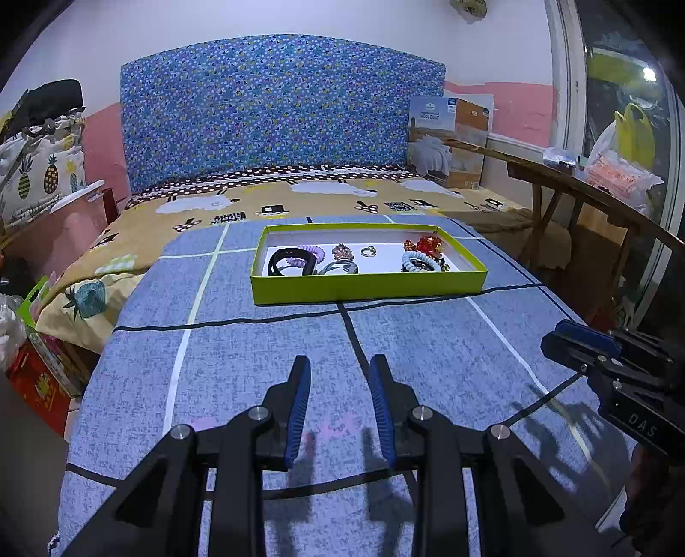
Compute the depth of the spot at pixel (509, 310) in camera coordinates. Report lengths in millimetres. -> 277 mm.
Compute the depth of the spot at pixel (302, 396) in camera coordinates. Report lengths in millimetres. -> 98 mm.
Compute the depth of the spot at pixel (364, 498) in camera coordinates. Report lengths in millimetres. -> 119 mm.
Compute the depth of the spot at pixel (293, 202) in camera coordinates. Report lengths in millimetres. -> 836 mm.
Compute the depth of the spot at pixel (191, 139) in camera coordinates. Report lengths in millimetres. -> 1052 mm.
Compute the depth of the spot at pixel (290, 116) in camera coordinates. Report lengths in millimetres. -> 1167 mm.
